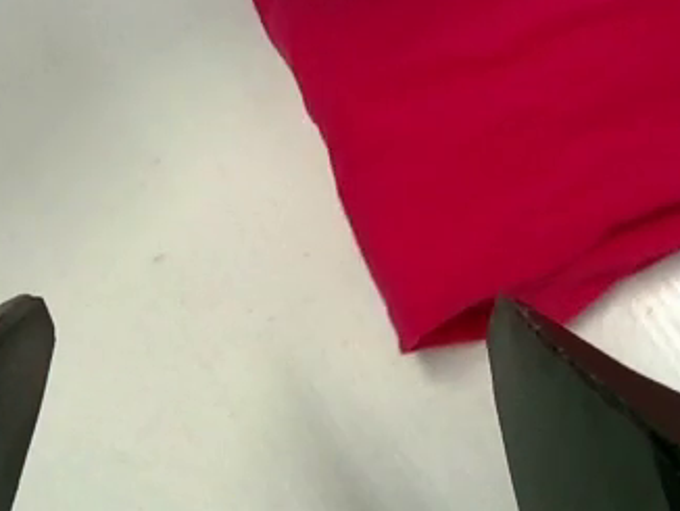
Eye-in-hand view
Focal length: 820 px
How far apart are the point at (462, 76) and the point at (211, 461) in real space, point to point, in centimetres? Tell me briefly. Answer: The point at (462, 76) and the point at (211, 461) sit about 18.9 centimetres from each other.
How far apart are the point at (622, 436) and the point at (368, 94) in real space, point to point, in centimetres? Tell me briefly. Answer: The point at (622, 436) and the point at (368, 94) sit about 23.8 centimetres from each other.
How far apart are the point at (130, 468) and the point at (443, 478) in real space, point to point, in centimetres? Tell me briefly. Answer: The point at (130, 468) and the point at (443, 478) sit about 14.5 centimetres from each other.
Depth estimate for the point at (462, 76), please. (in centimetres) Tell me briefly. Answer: The point at (462, 76) has a depth from the camera of 31.1 centimetres.
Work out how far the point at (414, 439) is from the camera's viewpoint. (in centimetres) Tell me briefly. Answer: Along the camera's viewing axis, the point at (414, 439) is 31.2 centimetres out.
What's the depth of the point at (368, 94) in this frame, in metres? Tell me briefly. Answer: Looking through the camera, the point at (368, 94) is about 0.315 metres away.
